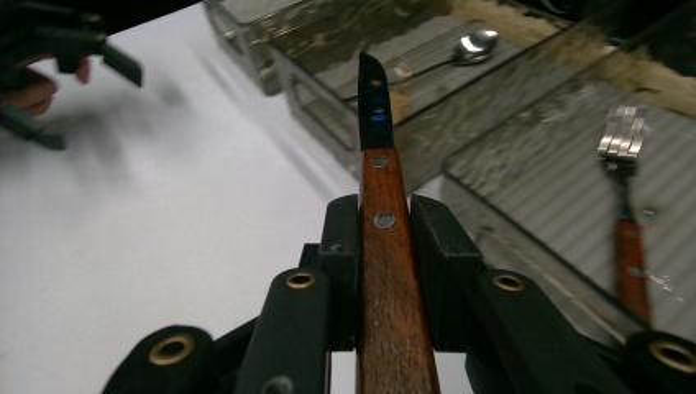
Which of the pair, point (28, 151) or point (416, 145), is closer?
point (416, 145)

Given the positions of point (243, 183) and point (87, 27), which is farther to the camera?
point (87, 27)

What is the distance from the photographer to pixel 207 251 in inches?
10.13

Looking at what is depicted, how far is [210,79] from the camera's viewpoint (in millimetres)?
400

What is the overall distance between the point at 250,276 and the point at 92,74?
1.236 feet

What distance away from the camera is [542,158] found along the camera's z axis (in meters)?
0.274

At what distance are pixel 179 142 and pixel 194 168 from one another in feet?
0.146

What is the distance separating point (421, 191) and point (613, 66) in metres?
0.158

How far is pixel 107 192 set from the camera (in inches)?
12.11

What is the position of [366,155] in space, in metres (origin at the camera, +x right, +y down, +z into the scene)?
(0.007, -0.015, 0.124)

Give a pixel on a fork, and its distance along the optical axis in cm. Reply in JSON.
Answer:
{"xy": [626, 197], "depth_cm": 24.5}

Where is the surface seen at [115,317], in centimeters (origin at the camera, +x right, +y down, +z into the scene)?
(-15.3, 8.0, 23.4)

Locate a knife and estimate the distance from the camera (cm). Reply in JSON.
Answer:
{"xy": [378, 189], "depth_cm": 10.2}

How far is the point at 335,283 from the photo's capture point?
7.4 centimetres

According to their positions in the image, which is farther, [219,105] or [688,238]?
[219,105]

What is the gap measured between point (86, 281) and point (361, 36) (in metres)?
0.331

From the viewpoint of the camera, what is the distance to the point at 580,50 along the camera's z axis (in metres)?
0.281

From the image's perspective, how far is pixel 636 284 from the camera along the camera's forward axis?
19.9 cm

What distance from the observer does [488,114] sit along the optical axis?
26.0cm
